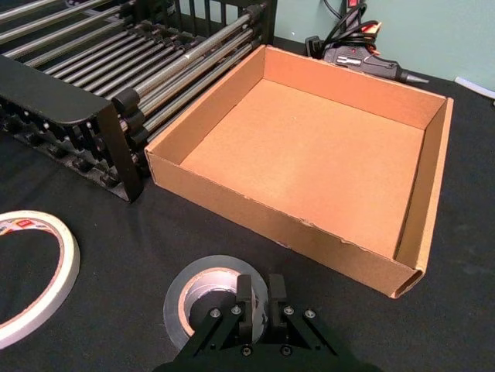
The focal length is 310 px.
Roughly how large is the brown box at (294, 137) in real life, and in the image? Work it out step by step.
Actual span ≈ 20.2 cm
Edge pixels: (203, 94), (436, 205)
Apparent span = √((436 − 203)² + (205 − 94)²) = 258 px
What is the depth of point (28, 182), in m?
0.253
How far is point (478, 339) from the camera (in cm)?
18.3
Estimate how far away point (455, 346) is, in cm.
18.1
